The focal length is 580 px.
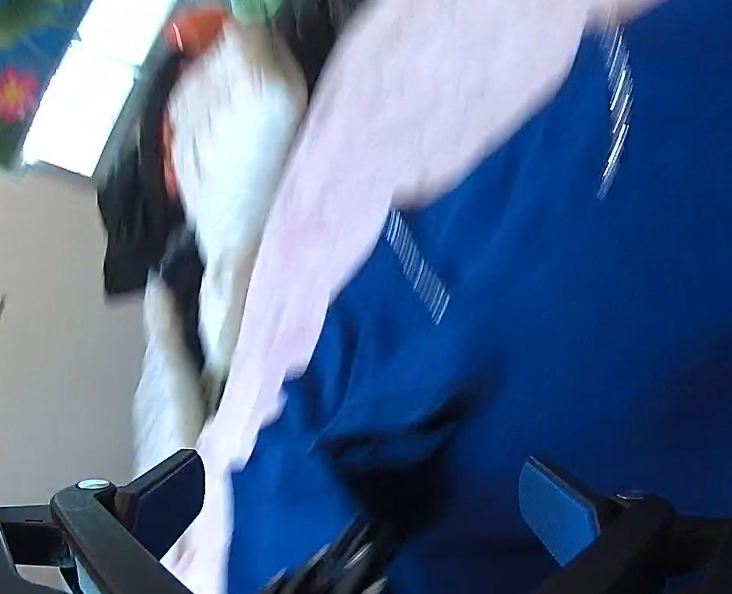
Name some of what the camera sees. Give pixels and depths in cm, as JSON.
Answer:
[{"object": "sweater", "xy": [719, 270], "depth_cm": 14.0}]

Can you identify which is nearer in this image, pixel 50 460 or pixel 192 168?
pixel 192 168

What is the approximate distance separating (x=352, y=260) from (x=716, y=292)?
0.303 meters

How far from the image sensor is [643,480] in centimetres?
14.6

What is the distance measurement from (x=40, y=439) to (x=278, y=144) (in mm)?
1746

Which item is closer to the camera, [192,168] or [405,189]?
[405,189]

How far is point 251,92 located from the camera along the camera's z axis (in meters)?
0.683

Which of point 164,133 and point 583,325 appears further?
point 164,133

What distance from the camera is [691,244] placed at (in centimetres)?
15.1

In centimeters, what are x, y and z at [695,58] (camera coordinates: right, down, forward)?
(11.5, -8.5, 16.7)

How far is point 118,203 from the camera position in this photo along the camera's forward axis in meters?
1.107

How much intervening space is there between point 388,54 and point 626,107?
0.342 metres

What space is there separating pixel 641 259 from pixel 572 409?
5.3 centimetres

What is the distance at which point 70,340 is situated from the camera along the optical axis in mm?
1939

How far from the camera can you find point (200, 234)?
855 mm

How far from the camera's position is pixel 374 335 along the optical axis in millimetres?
338

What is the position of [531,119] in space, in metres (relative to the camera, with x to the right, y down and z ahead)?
(0.079, -0.086, 0.262)

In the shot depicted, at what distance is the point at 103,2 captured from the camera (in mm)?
2058
